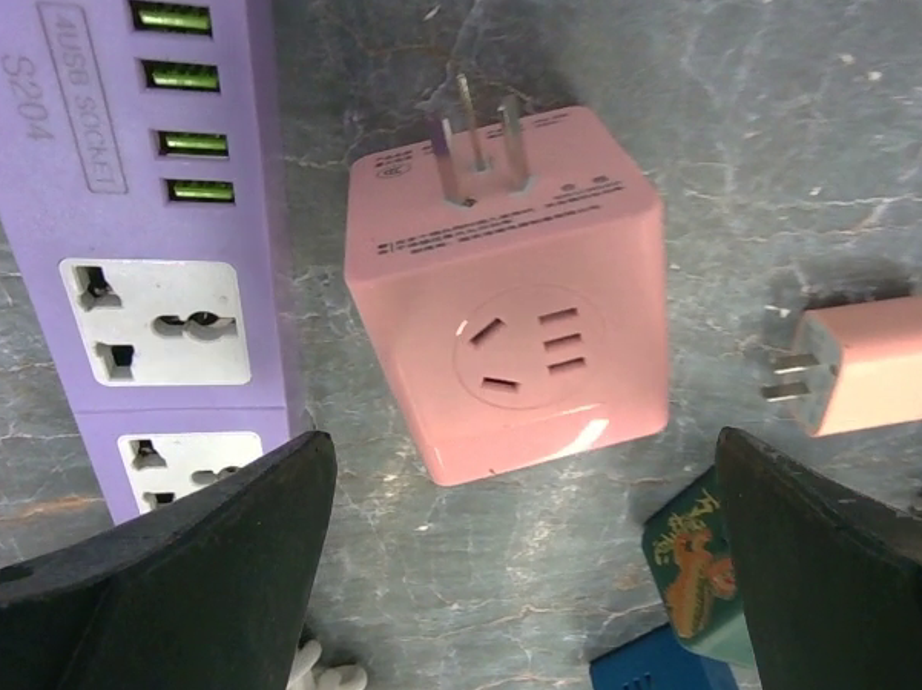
**Question:** What width must the gripper clear to close on the plug at pixel (x=503, y=243), in m?
**Answer:** 0.057

**Question:** Which one is more in the foreground, the purple power strip at pixel (x=66, y=109) or the dark green cube?
**Answer:** purple power strip

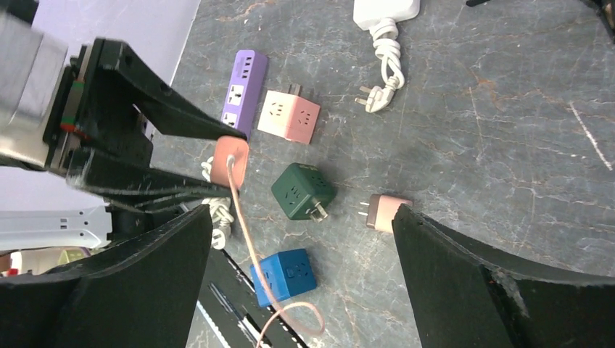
**Question:** What width must the gripper clear to close on the dark green cube, in m?
**Answer:** 0.071

**Question:** Which one is more in the foreground, the dark green cube or the purple power strip?
**Answer:** dark green cube

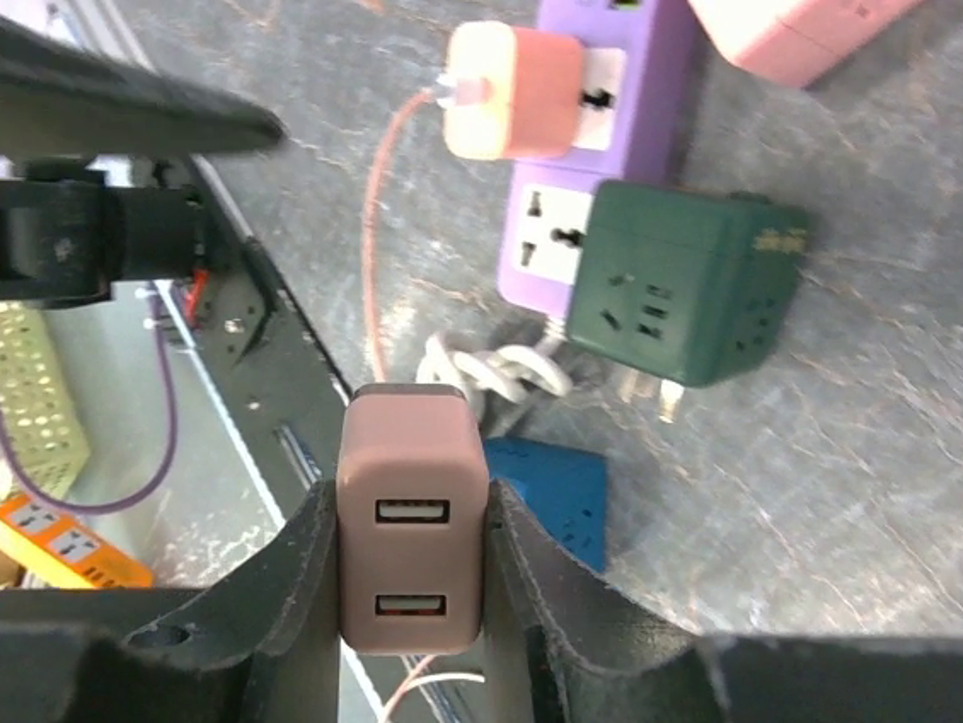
**Question:** What width must the gripper clear to close on the green cube socket at pixel (x=686, y=282), in m?
**Answer:** 0.072

**Question:** Which one is more in the foreground, the purple power strip at pixel (x=631, y=161) or the blue cube socket at pixel (x=556, y=476)?
**Answer:** purple power strip

